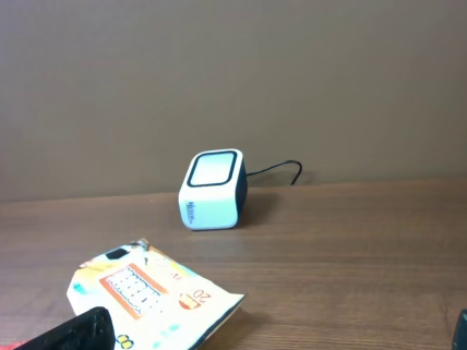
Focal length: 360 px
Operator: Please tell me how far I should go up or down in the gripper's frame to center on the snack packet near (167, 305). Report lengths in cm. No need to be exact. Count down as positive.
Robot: 17
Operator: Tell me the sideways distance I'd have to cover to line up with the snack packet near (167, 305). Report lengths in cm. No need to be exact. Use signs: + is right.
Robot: -11
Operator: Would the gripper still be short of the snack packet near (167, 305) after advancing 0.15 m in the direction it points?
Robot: Yes
